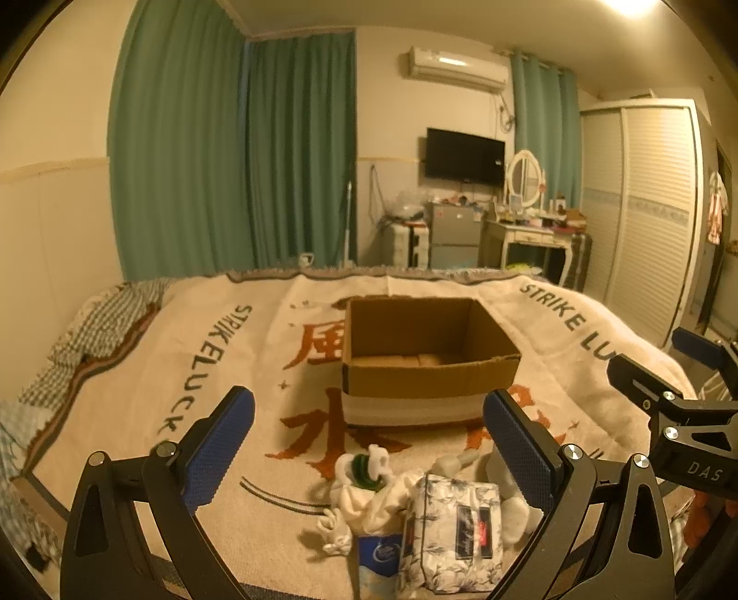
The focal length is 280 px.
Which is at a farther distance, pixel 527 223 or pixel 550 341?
pixel 527 223

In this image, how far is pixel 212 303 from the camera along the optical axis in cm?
57.9

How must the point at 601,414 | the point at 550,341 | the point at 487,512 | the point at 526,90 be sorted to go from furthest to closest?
the point at 526,90, the point at 550,341, the point at 601,414, the point at 487,512

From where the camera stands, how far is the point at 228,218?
5.688 ft

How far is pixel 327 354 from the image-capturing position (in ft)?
1.587

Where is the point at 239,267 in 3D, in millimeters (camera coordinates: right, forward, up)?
(-940, 1947, 321)

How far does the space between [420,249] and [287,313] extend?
1498 mm

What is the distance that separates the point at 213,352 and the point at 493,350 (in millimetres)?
450

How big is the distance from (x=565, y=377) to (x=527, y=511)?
0.278 metres

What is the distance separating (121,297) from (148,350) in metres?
0.448

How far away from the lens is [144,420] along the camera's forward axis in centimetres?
27.8

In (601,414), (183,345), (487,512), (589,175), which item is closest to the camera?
(487,512)

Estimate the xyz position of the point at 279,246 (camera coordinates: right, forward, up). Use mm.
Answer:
(-731, 2282, 544)

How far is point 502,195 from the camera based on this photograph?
6.860 ft

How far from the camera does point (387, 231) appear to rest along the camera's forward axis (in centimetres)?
205.3

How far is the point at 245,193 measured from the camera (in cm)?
202.8

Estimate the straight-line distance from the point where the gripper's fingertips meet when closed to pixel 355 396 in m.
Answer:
0.177

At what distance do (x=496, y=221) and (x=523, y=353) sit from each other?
6.241 ft

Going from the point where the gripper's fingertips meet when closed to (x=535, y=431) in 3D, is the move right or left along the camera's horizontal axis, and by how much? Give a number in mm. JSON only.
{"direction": "right", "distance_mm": 55}

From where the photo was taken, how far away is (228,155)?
1617 mm

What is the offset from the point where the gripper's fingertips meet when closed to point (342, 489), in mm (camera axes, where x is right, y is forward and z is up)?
(-23, 106, -137)

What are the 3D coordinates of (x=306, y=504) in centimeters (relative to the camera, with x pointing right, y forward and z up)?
(-6.0, 23.8, -19.7)

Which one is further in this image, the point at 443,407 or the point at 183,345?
the point at 183,345

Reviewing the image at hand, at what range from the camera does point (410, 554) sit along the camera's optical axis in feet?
0.499

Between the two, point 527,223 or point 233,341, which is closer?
point 233,341

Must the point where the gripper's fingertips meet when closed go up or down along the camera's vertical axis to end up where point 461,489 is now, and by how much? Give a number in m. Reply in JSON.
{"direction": "down", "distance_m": 0.117}

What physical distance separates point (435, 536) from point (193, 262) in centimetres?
158.0
